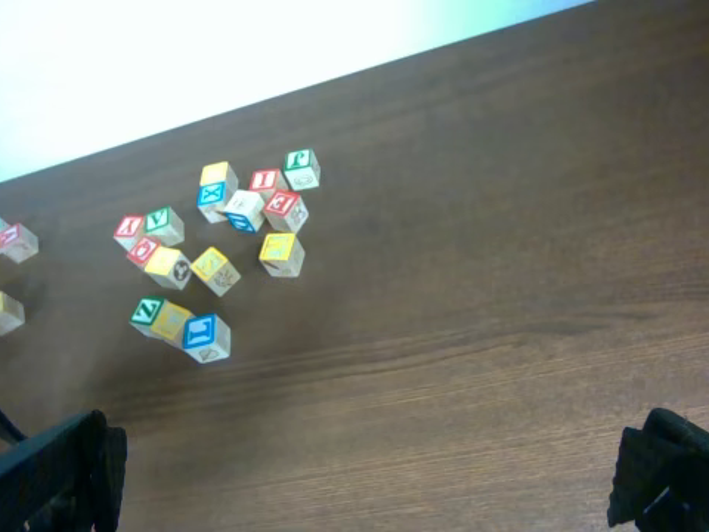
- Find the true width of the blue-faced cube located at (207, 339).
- Approximately 3.9 centimeters
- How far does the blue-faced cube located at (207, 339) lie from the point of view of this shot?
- Approximately 41.5 centimeters
